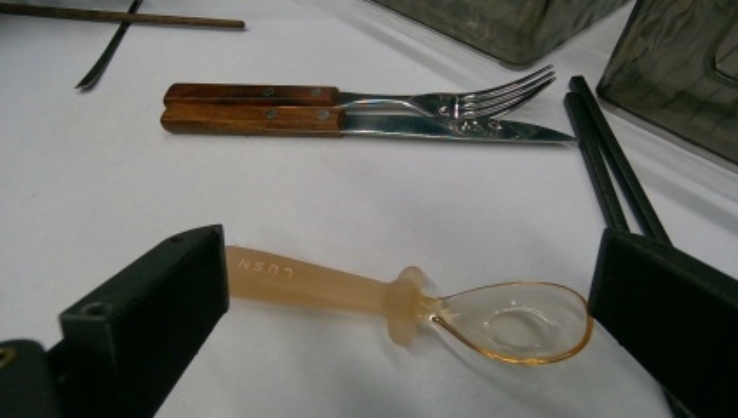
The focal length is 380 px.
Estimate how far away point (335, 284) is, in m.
0.13
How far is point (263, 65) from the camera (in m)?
0.23
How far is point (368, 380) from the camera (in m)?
0.12
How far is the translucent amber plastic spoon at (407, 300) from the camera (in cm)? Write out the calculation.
Physical span ~ 2.8 cm
Edges: (402, 346), (411, 268)
Span in the image = sqrt((411 - 402)**2 + (346 - 268)**2) = 79 px
Depth = focal length * physical span / span in the image = 380 * 2.8 / 79 = 13.5 cm
